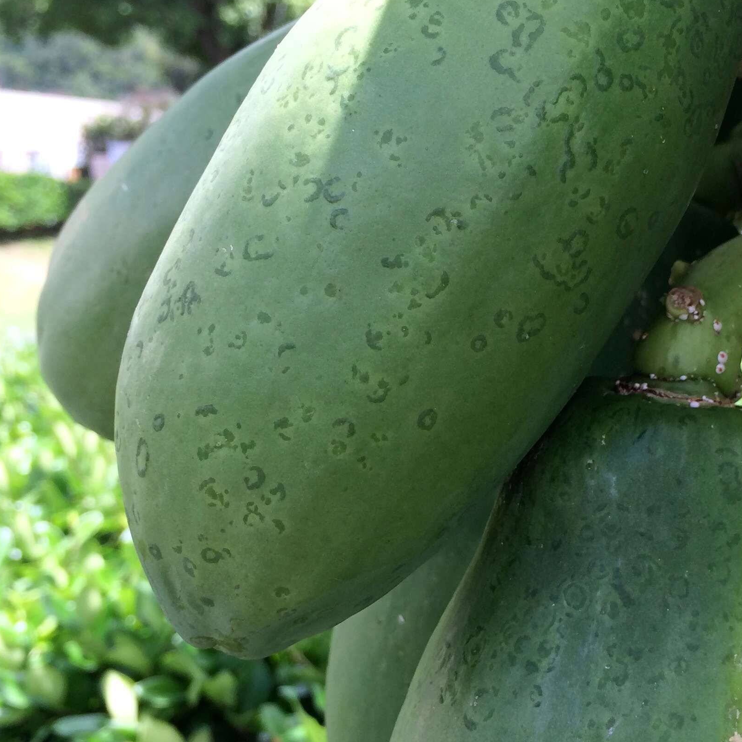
What is the depth value of the green papaya fruit at pixel column 130, row 240? I need it in millimetres. Answer: 530
